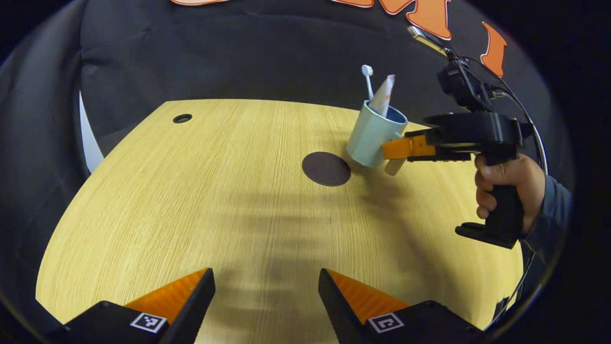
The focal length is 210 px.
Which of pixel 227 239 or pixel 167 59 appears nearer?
pixel 227 239

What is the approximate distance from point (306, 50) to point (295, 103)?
19.1 centimetres

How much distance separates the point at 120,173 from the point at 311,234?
15.77 inches

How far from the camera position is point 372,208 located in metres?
0.33

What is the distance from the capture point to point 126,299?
0.437 ft

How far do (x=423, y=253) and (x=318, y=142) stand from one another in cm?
32.9

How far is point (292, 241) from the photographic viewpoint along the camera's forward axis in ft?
0.86

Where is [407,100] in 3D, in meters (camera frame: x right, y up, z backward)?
(0.346, 0.266, -0.573)

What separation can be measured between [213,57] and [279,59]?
184mm

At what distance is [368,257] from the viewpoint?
0.851 feet

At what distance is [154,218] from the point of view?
242mm

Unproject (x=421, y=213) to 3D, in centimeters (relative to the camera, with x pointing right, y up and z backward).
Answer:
(22.7, -8.2, -33.8)

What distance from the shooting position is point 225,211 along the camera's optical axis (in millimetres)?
280

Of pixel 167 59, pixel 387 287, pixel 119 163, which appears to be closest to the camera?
pixel 387 287

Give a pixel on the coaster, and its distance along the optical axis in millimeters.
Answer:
(326, 168), 385 millimeters

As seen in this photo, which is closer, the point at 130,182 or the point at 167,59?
the point at 130,182

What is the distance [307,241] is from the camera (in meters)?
0.27

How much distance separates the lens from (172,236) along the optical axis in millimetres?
228
